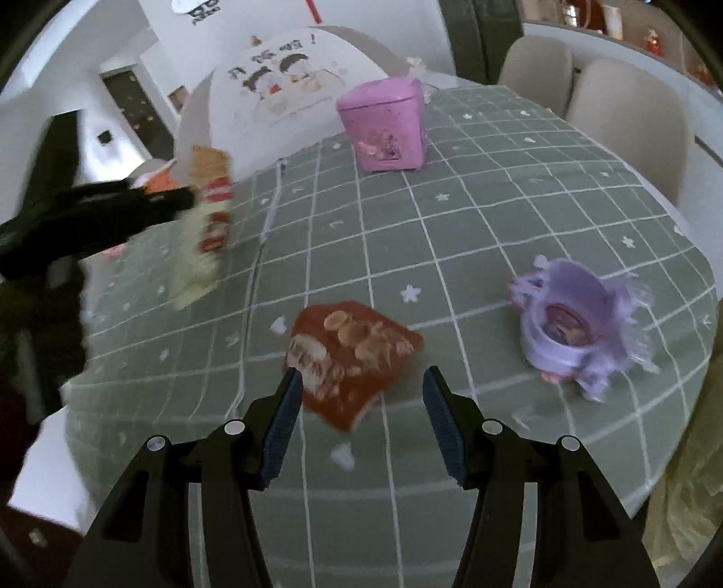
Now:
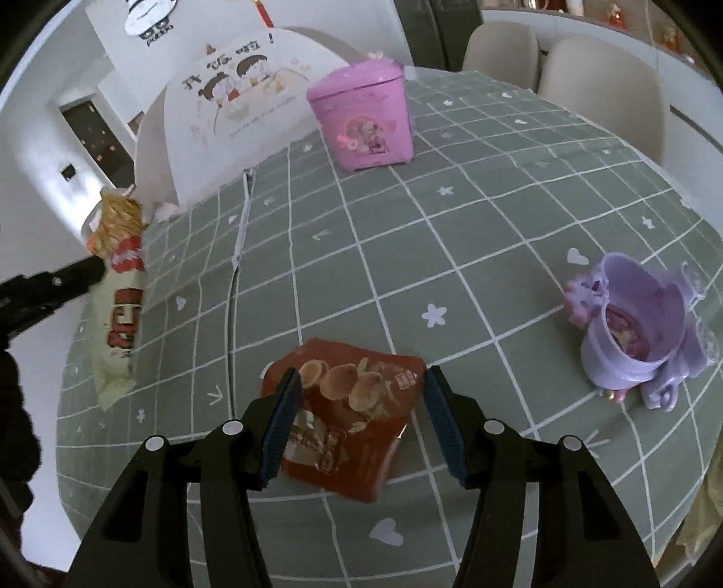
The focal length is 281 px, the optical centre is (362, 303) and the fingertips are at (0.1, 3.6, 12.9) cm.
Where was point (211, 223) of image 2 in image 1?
[245, 202]
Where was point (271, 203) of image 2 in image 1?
[299, 192]
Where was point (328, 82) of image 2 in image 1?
[354, 96]
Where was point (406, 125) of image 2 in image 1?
[418, 138]
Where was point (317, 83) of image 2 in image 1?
[346, 95]
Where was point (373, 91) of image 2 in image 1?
[391, 107]
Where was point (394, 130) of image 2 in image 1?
[407, 141]
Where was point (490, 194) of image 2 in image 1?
[479, 203]
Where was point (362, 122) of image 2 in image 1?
[381, 133]
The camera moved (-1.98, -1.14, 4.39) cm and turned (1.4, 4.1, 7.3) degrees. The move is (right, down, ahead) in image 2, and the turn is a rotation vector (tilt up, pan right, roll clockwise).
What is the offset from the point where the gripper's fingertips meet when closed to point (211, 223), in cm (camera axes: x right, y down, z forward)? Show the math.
In image 1: (245, 202)
Lens distortion: too large to triangulate
Estimated depth ≈ 28.3 cm
Right of the camera ≈ -17.6 cm
Down from the camera ≈ -9.3 cm
Offset = (right, down, depth) − fingertips = (-17.6, -9.3, 28.3) − (0.1, 3.6, 12.9) = (-17.7, -12.9, 15.4) cm
Between the fingers? no
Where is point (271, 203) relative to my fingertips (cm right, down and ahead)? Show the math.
In image 1: (299, 192)
Lens distortion: small
With the camera's turn undone = (299, 192) rotated by (-1.4, -4.1, -7.3) degrees = (265, 208)
Shift in x = 265 − 271 = -6 px, too small to triangulate
Estimated depth ≈ 25.8 cm
Right of the camera ≈ -9.1 cm
Down from the camera ≈ -10.0 cm
Offset = (right, down, depth) − fingertips = (-9.1, -10.0, 25.8) − (0.1, 3.6, 12.9) = (-9.2, -13.6, 12.9) cm
Between the fingers? no
